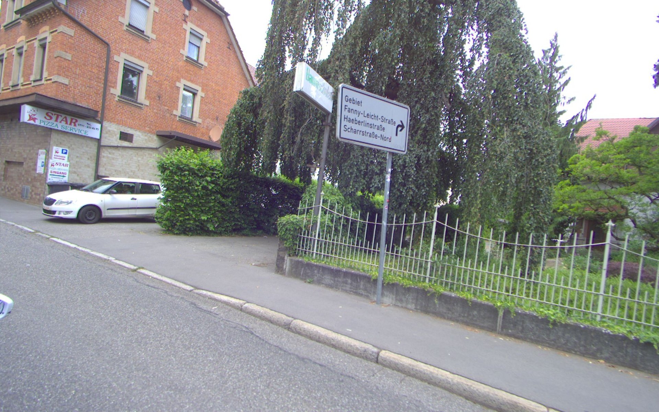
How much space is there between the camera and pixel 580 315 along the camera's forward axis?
4.83 m

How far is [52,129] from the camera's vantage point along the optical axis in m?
12.8

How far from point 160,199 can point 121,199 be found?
1.34m

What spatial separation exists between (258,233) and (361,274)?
23.8 ft

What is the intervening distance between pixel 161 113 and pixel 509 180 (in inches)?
639

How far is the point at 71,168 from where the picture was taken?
540 inches

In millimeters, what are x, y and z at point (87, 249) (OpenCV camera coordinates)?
(-5340, 714, 7429)

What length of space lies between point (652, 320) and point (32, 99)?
17650mm

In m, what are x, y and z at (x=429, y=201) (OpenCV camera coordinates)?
(2.64, -0.36, 9.10)

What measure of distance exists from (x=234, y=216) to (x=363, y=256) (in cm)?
510

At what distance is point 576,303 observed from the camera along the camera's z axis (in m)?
5.36

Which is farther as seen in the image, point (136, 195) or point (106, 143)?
point (106, 143)

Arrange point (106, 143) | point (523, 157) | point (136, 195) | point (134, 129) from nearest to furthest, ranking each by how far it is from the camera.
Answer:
1. point (523, 157)
2. point (136, 195)
3. point (106, 143)
4. point (134, 129)

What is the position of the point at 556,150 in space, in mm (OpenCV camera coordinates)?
(4344, -1188, 6511)

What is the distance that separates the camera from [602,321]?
445 centimetres

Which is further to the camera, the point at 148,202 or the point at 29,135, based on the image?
the point at 29,135

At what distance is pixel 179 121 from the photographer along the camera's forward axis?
17.6 metres

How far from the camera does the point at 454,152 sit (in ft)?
40.3

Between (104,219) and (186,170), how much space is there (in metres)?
3.43

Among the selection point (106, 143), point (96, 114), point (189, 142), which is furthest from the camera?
point (189, 142)

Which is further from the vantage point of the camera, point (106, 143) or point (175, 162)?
point (106, 143)

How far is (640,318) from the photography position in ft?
15.5

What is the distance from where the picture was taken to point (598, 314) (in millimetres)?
4940
